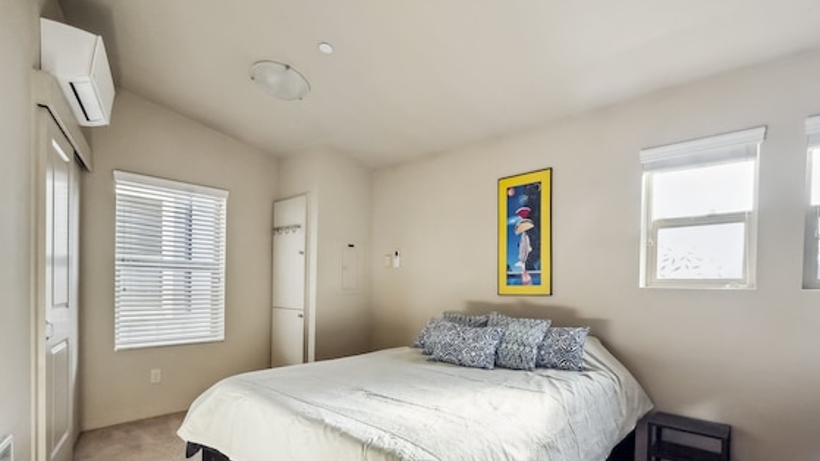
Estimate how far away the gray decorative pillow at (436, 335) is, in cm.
294.3
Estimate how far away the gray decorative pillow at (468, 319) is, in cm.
314.1
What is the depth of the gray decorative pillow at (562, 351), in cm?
252.1
